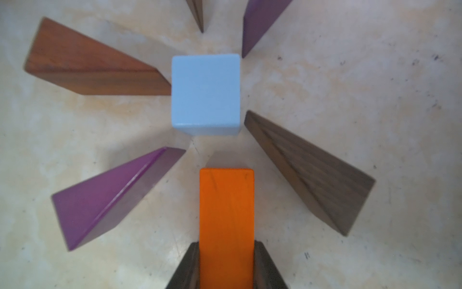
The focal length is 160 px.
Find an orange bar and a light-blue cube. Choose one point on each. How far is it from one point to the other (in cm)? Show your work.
Orange bar: pixel (227, 185), depth ≈ 8.1 cm
Light-blue cube: pixel (206, 76), depth ≈ 7.2 cm
Difference in the image plane ≈ 4.7 cm
Depth difference = 8.1 - 7.2 = 0.9 cm
Distance = sqrt(difference in the image plane^2 + depth difference^2) = sqrt(4.7^2 + 0.9^2) = 4.8 cm
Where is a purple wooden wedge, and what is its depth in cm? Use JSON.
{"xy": [92, 206], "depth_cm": 7.3}
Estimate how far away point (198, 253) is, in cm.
8.1
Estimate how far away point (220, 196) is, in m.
0.081
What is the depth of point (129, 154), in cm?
10.3
